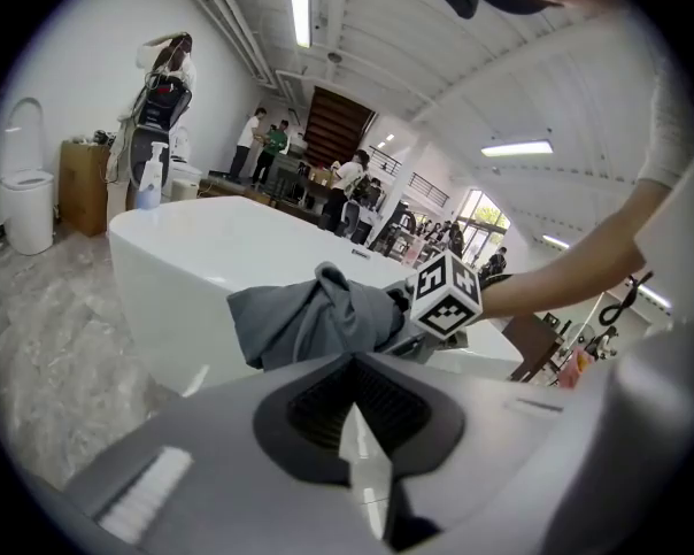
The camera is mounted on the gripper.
**Question:** what depth is the surface at (469, 141) at
Measure in metres.
**Answer:** 2.3m

**Question:** For the surface at (439, 328) and the surface at (346, 186), which is farther from the camera?
**Answer:** the surface at (346, 186)

**Question:** Does the surface at (437, 195) lie farther from the camera than the surface at (313, 302)? (Y/N)
**Answer:** Y

**Question:** Camera-to-surface at (300, 324) range? Measure in metres.
**Answer:** 0.2m

**Question:** How far away from the viewer does the surface at (201, 185) sit? Measure in metres.
**Answer:** 2.3m

**Question:** What's the straight distance from the surface at (439, 328) over to the surface at (201, 185)? Measure in metres.
**Answer:** 3.7m

